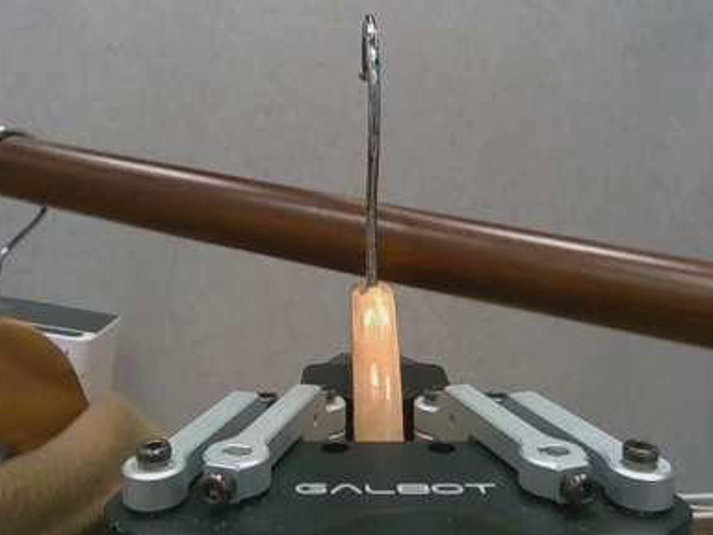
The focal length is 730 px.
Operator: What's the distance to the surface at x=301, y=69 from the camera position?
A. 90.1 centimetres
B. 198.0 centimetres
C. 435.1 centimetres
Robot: A
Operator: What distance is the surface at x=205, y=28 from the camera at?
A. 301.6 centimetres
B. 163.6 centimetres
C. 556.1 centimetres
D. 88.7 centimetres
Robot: D
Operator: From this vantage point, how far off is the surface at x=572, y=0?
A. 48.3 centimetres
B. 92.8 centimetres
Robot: B
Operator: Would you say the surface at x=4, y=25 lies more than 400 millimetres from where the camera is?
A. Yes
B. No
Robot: A
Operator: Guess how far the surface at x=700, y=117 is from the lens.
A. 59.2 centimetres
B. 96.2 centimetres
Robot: B
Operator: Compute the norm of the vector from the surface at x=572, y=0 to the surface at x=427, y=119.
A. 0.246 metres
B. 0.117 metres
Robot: A
